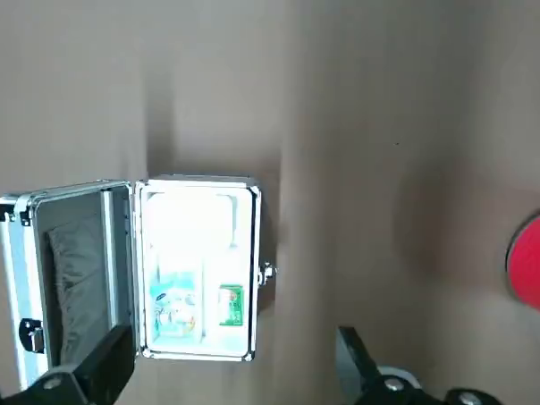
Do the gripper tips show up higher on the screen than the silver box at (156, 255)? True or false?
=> False.
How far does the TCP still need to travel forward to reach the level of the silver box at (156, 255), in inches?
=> 12.9 inches ahead.
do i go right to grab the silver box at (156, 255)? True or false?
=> False
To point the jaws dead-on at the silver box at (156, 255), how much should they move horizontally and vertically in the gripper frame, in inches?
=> Move 5.4 inches to the left and 1.7 inches down.
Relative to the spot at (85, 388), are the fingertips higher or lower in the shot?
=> In the shot, the fingertips appear higher than the spot at (85, 388).
